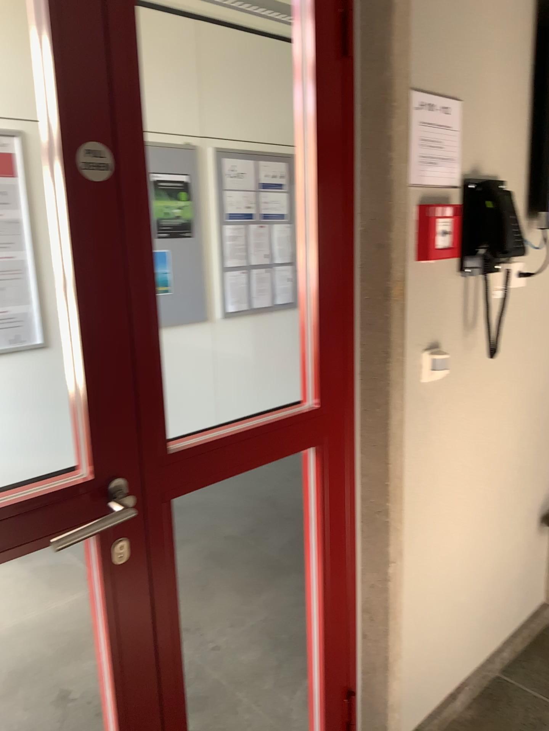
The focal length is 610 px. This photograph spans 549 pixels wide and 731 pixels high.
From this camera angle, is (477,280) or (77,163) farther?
(477,280)

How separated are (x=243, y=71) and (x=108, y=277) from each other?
3.94 metres

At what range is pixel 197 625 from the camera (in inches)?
93.8

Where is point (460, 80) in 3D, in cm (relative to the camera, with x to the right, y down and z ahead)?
(47, -72, 155)

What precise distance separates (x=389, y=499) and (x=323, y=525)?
0.59ft

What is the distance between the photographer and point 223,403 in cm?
473

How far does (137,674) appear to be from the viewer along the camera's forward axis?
1.15 meters

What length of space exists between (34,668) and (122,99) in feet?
6.65

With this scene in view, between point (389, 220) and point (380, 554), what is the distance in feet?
2.72

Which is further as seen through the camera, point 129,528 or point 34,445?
point 34,445

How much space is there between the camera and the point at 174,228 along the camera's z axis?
13.8 feet

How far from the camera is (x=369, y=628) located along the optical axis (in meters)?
1.60

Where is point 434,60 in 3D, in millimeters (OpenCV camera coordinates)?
(380, -726, 1463)

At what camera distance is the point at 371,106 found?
1331 millimetres

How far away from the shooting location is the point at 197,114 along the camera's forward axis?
4188mm

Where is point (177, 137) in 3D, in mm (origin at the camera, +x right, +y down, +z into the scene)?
(-659, -1519, 4102)

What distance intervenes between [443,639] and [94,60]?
5.96 ft

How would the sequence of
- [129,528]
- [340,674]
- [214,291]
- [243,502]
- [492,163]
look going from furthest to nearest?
[214,291]
[243,502]
[492,163]
[340,674]
[129,528]

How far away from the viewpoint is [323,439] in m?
1.44

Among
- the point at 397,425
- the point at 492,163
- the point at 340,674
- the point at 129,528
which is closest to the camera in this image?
the point at 129,528

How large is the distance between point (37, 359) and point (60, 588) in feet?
4.81

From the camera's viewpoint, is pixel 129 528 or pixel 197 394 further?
pixel 197 394

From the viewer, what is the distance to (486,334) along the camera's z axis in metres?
1.83
